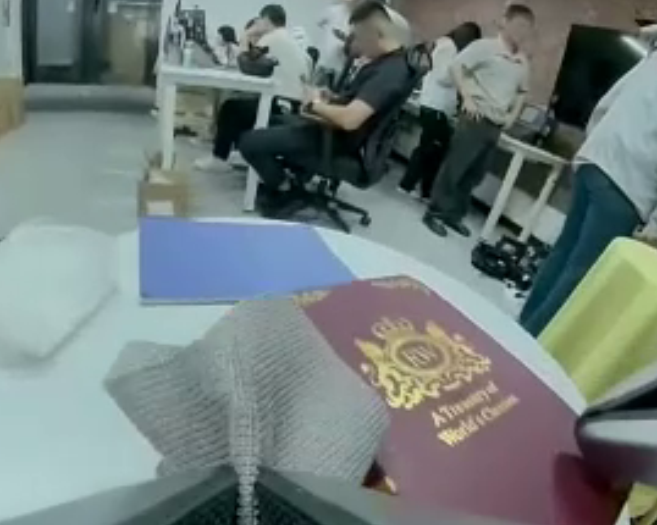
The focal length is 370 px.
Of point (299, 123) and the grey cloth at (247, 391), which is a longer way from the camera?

point (299, 123)

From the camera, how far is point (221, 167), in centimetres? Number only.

260

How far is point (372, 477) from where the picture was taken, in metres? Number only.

0.15

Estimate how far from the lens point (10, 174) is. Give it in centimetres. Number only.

186

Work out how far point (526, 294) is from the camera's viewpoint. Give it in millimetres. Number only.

2171

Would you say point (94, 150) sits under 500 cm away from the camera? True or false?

True

